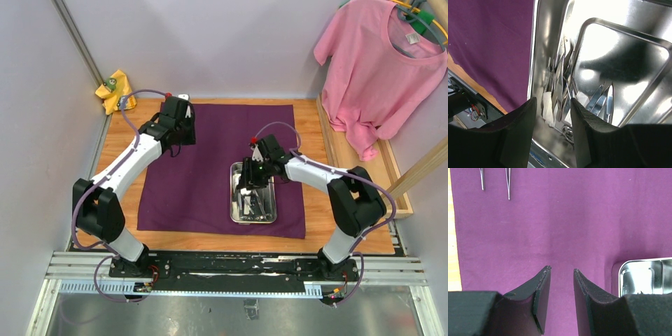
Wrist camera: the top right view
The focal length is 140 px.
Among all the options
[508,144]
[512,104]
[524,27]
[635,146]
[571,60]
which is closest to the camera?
[635,146]

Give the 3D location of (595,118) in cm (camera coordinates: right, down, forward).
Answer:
(2.4, 2.3, 9.0)

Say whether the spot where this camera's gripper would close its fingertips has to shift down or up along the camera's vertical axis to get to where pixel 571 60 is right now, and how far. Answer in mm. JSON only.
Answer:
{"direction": "up", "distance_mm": 48}

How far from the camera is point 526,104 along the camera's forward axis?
12.0 cm

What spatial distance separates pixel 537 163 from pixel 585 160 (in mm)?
366

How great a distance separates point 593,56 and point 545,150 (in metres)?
0.17

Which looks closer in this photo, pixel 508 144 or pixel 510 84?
pixel 508 144

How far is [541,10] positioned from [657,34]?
0.346ft

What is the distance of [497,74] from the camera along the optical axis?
29.1cm

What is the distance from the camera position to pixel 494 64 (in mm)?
281

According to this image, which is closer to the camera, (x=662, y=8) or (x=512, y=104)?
(x=662, y=8)

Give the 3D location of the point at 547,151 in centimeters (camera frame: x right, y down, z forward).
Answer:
(-2.0, 11.4, 22.6)

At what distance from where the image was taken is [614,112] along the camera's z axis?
0.17m

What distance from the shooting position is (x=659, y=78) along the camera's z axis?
0.426 feet

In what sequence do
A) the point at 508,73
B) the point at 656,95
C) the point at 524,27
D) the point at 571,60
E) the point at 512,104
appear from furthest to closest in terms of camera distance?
the point at 512,104 → the point at 508,73 → the point at 524,27 → the point at 571,60 → the point at 656,95

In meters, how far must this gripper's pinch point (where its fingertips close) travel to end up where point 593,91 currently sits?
0.06

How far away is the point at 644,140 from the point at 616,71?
129mm

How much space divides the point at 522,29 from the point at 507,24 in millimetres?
30

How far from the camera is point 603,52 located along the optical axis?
0.488ft

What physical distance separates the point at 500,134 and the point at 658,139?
0.06 meters

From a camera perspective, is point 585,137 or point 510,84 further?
point 510,84

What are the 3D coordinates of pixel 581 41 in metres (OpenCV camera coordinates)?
(0.026, -0.048, 0.157)

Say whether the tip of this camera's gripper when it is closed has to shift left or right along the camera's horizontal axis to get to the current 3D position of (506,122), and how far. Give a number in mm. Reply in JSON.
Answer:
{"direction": "left", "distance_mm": 24}

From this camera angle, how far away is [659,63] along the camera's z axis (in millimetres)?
125

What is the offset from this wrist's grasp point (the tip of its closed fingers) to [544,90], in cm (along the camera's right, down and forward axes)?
(-1.6, -0.8, 6.2)

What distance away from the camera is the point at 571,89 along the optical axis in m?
0.19

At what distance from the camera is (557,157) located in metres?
0.22
